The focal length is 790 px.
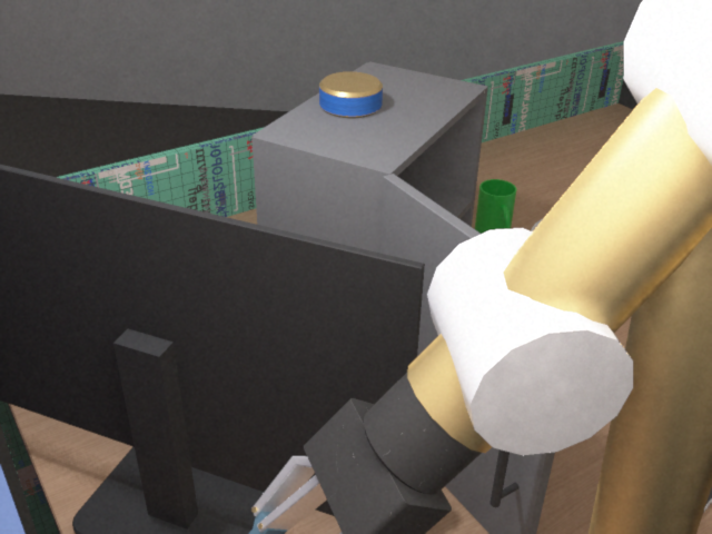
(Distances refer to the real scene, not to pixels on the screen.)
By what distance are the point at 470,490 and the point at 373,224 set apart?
0.34 m

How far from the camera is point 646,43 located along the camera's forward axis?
1.431ft

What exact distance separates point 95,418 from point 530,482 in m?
0.51

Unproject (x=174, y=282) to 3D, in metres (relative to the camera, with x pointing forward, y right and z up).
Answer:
(0.761, -0.175, -0.014)

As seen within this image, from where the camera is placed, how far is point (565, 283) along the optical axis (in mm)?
458

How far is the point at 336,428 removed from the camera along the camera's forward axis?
0.56 meters

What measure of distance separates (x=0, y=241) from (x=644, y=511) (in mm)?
669

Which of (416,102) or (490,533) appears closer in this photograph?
(490,533)

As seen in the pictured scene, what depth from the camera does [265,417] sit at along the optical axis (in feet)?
2.68

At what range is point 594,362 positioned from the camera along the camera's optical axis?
465 mm

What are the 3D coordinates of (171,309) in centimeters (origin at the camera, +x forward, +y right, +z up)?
(78.4, -18.3, -4.3)

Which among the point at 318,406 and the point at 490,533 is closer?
the point at 318,406

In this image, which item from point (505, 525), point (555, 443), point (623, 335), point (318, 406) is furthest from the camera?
point (623, 335)

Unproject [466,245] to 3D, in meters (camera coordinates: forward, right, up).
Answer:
(0.535, 0.075, 0.015)

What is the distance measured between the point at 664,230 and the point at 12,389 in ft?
2.70

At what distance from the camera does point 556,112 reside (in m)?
1.95

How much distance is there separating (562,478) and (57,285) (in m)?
0.67

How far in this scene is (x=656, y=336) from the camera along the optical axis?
0.50 m

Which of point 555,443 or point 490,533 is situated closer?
point 555,443

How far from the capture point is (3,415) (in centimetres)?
149.7

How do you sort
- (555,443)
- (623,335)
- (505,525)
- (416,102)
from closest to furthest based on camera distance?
(555,443)
(505,525)
(416,102)
(623,335)

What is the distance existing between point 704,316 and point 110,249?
0.54 metres

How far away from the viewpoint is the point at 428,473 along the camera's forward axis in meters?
0.52
